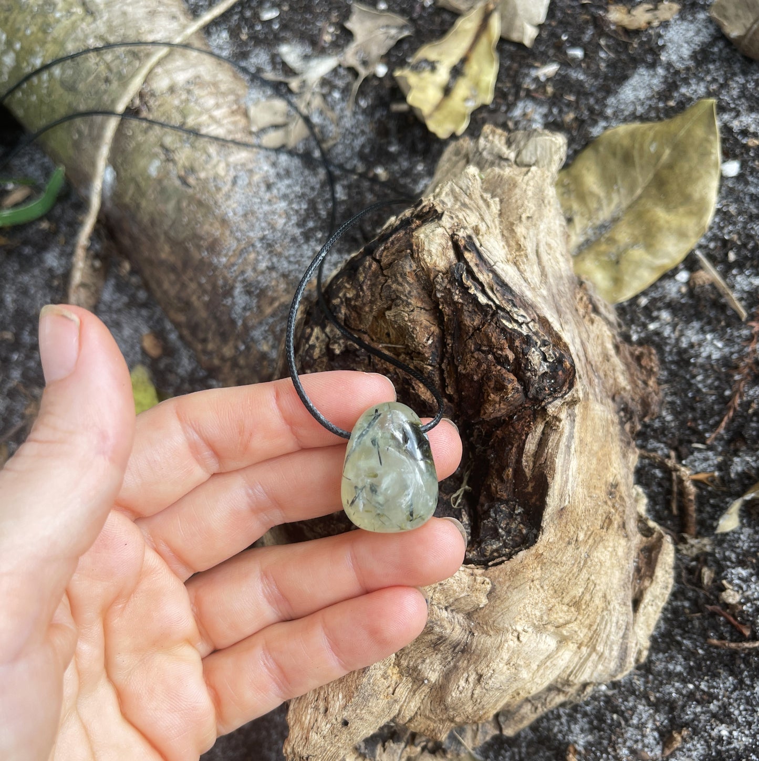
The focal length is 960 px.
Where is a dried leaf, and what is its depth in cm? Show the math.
Pixel: (642, 198)
Endpoints: (587, 278), (709, 100)
Size in pixels = sqrt((709 - 587)^2 + (278 - 100)^2) = 216 px
Real size: about 6.2 cm
Depth = focal length * real size / size in pixels = 960 * 6.2 / 216 = 27.6 cm
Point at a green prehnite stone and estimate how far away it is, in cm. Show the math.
Pixel: (388, 470)
Endpoints: (388, 402), (390, 531)
Size in pixels = sqrt((390 - 388)^2 + (531 - 402)^2) = 129 px
Real size: about 2.9 cm
Depth = focal length * real size / size in pixels = 960 * 2.9 / 129 = 21.6 cm
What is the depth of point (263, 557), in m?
0.241
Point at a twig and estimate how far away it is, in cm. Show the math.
Pixel: (682, 489)
Endpoints: (655, 452), (695, 535)
Size in pixels = sqrt((695 - 655)^2 + (535 - 452)^2) = 92 px
Real size: about 2.7 cm
Depth = focal length * real size / size in pixels = 960 * 2.7 / 92 = 28.2 cm
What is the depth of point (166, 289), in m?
0.299
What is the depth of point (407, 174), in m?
0.310
